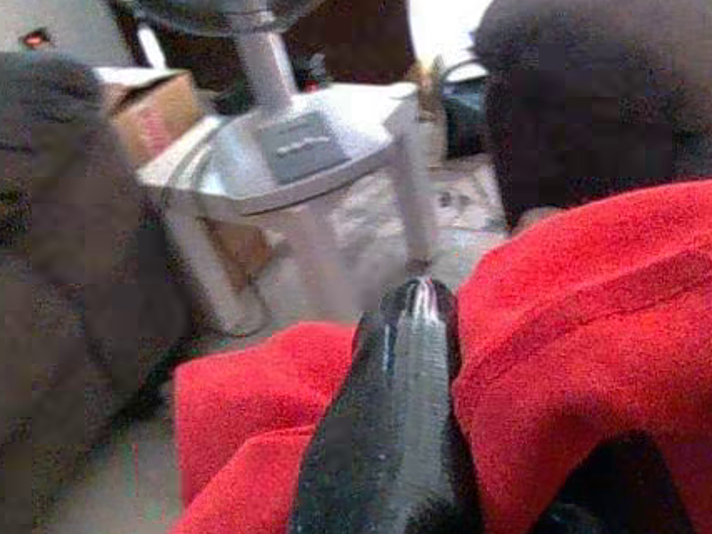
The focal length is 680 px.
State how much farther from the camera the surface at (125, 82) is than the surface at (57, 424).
156 mm
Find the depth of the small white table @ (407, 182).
1093 mm
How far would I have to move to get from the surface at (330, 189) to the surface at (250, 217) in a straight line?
111 mm
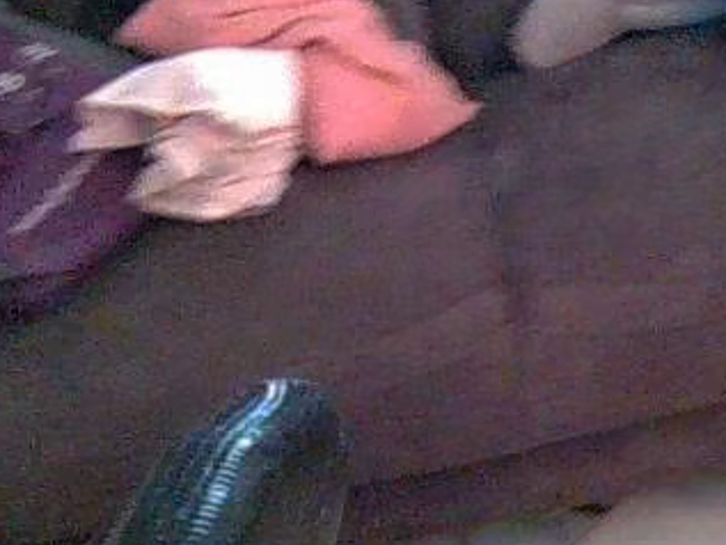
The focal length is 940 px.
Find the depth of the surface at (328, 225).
872 mm
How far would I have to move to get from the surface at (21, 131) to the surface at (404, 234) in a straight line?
350 mm
